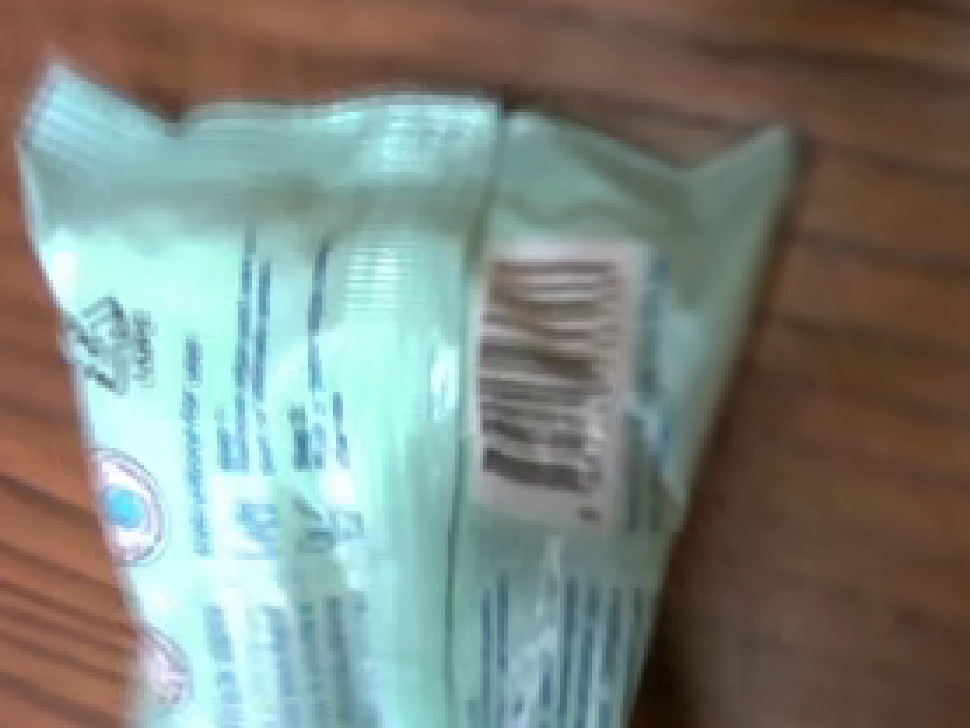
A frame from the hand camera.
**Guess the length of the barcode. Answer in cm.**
3 centimetres

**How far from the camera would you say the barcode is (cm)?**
12 centimetres

